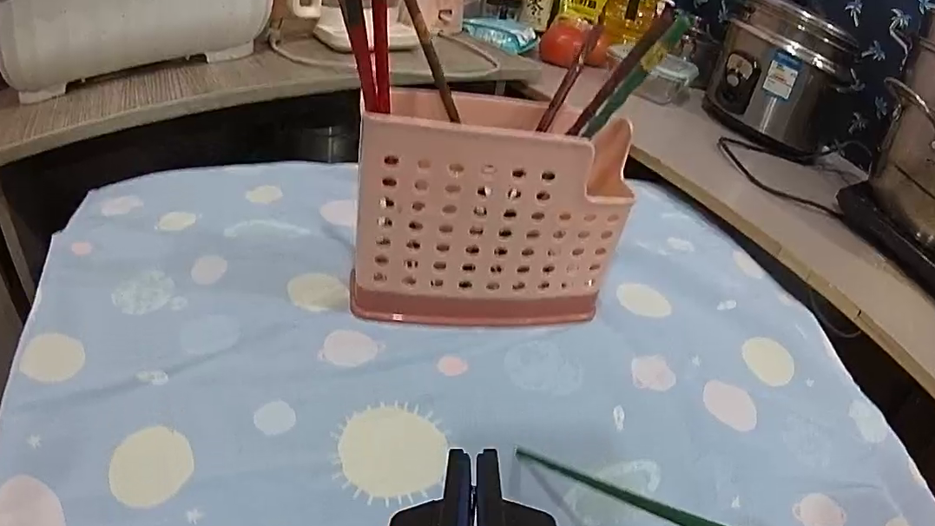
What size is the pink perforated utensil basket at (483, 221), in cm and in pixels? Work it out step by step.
Physical size ≈ 16.2 cm
Opposite edges: (486, 325), (502, 97)
Size in pixels = √((502 - 486)² + (325 - 97)²) = 229 px
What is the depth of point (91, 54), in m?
0.468
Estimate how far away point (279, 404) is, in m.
0.301
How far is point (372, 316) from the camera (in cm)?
37.1
